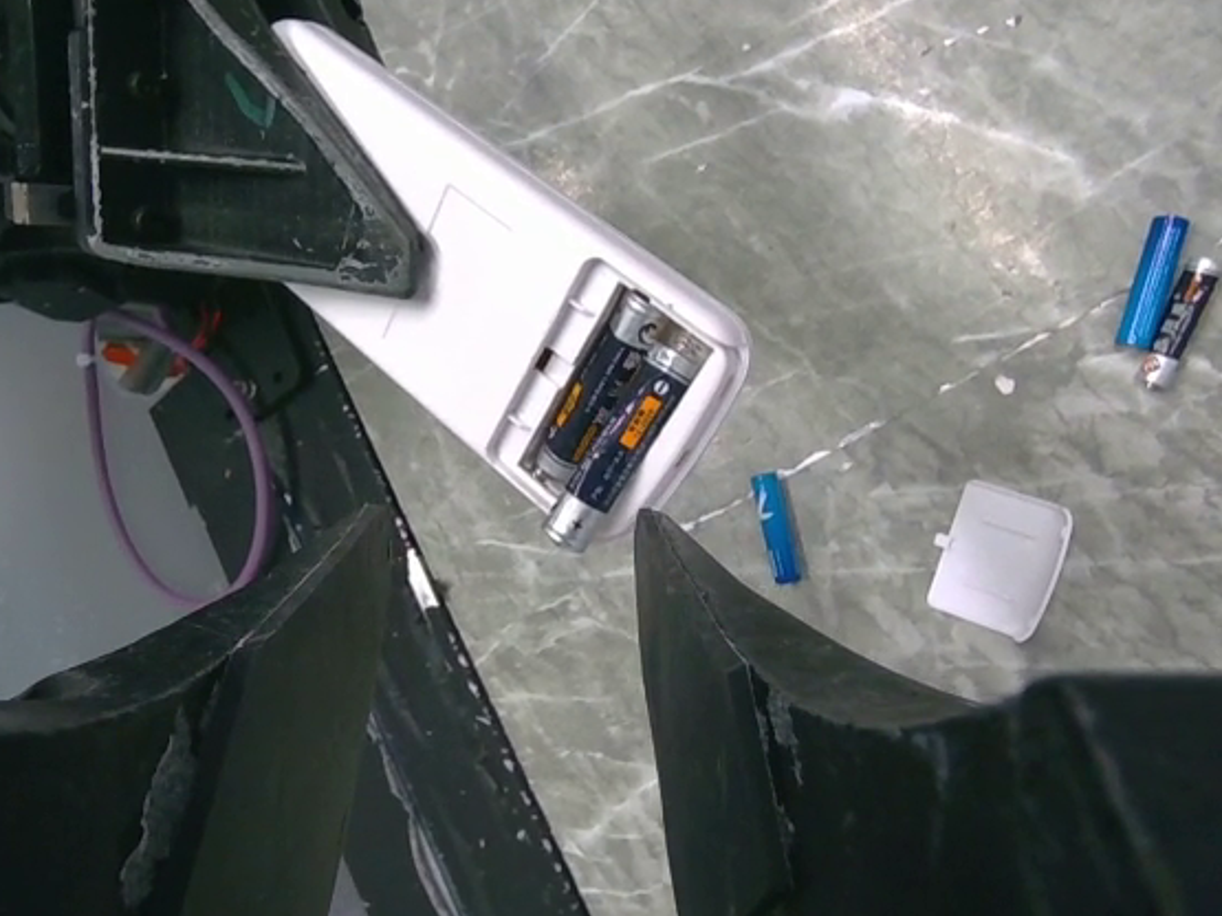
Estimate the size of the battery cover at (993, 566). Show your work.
True size ≈ 4.9 cm
Opposite edges: (971, 623), (1022, 496)
Size in the image = √((1022 - 971)² + (623 - 496)²) = 137 px
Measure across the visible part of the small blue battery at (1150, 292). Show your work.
True size ≈ 4.3 cm
Opposite edges: (1134, 346), (1173, 216)
Size in the image = √((1173 - 1134)² + (346 - 216)²) = 136 px
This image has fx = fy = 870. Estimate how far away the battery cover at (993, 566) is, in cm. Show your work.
Depth = focal length · true size / size in the image = 870 · 4.9 / 137 = 31.1 cm
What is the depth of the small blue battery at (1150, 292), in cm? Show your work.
Depth = focal length · true size / size in the image = 870 · 4.3 / 136 = 27.5 cm
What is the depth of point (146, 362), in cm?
49.1
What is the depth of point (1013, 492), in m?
0.30
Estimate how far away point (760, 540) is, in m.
0.34
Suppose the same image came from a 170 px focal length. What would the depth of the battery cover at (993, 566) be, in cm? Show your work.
Depth = focal length · true size / size in the image = 170 · 4.9 / 137 = 6.1 cm
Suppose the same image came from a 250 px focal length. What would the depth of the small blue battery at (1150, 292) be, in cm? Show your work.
Depth = focal length · true size / size in the image = 250 · 4.3 / 136 = 7.9 cm
